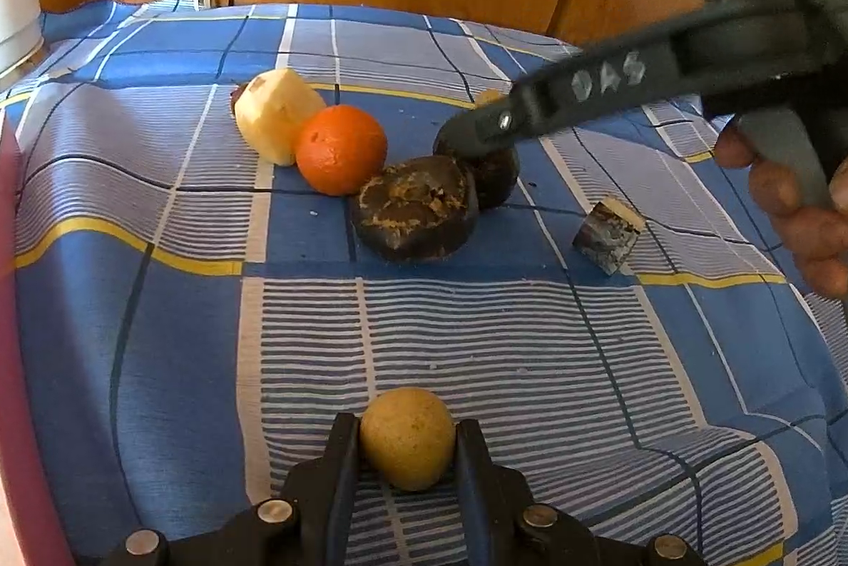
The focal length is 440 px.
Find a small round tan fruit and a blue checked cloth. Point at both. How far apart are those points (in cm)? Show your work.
Small round tan fruit: at (407, 450), depth: about 10.5 cm
Blue checked cloth: at (478, 332), depth: about 15.6 cm
Gap in the image plane: about 3.8 cm
Depth gap = 15.6 - 10.5 = 5.1 cm
Total distance = sqrt(gap in the image plane^2 + depth gap^2) = sqrt(3.8^2 + 5.1^2) = 6.4 cm
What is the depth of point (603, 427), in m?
0.142
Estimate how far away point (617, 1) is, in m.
0.415
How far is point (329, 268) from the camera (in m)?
0.160
